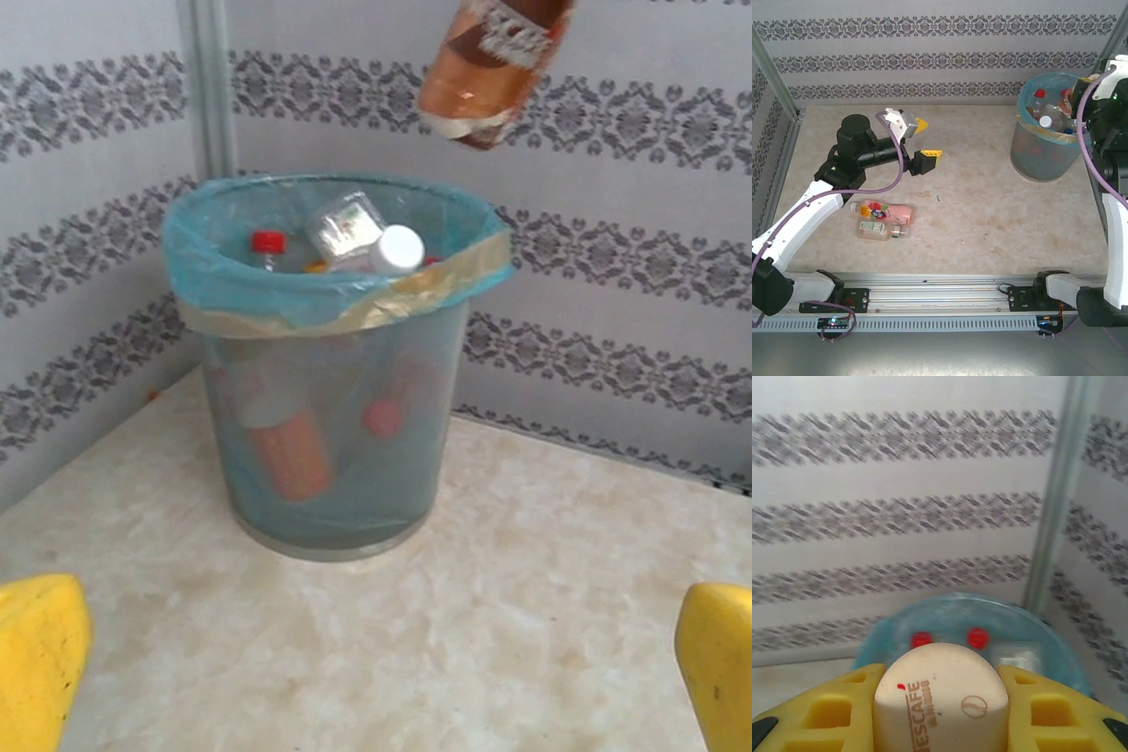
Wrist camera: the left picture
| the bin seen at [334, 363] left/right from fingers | 3.4 centimeters left. |
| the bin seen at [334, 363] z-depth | 43.9 centimeters. |
